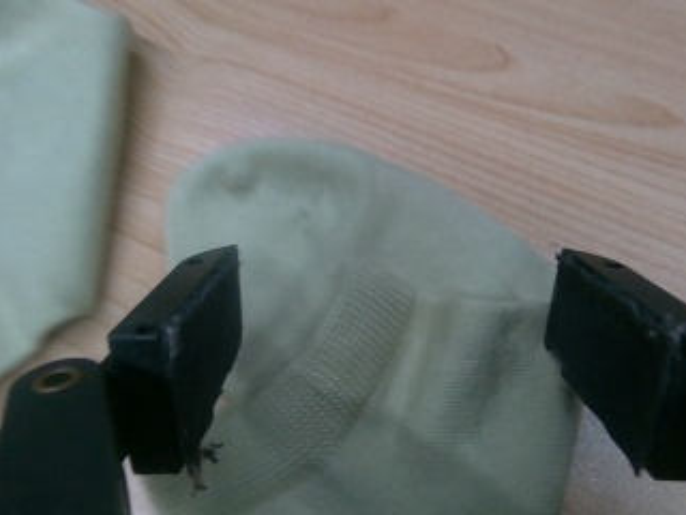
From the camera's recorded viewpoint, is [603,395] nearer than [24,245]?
Yes

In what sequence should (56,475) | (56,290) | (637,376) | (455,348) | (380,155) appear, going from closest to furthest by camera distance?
(56,475), (637,376), (455,348), (56,290), (380,155)

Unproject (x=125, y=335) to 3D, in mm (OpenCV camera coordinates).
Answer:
(-30, 11, 63)

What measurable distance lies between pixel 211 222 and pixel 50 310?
4.3 cm

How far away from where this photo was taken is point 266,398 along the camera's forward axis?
0.302 ft

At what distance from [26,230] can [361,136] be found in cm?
9.1

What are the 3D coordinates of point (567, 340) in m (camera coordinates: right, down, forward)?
(0.041, 0.015, 0.085)

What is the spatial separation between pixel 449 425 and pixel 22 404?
0.068m

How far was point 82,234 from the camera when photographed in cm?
11.6

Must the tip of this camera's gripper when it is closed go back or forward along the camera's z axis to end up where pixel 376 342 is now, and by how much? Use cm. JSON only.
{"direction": "back", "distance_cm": 2.0}

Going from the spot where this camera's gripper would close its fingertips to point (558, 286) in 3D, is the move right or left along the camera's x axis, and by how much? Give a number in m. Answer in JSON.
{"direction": "right", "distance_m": 0.031}

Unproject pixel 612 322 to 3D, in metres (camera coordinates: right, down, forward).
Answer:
(0.043, 0.010, 0.073)

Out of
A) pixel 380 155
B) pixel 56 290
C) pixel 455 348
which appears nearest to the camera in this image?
pixel 455 348

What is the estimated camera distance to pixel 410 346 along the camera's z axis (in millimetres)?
91

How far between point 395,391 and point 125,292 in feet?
0.237

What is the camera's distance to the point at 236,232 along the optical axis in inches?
4.81

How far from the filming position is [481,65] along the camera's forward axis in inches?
5.70

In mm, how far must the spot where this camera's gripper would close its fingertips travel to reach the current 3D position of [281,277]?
25

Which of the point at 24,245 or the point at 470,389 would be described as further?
the point at 24,245

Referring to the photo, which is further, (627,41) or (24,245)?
(627,41)

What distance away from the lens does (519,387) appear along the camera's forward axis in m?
0.089

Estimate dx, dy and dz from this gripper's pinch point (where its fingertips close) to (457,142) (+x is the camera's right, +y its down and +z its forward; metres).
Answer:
(0.023, -0.042, 0.021)

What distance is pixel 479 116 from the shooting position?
137 mm

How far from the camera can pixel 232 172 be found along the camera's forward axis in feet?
0.429

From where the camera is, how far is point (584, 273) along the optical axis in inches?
3.15

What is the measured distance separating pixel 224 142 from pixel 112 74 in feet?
0.123

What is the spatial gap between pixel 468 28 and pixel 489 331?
0.108 m
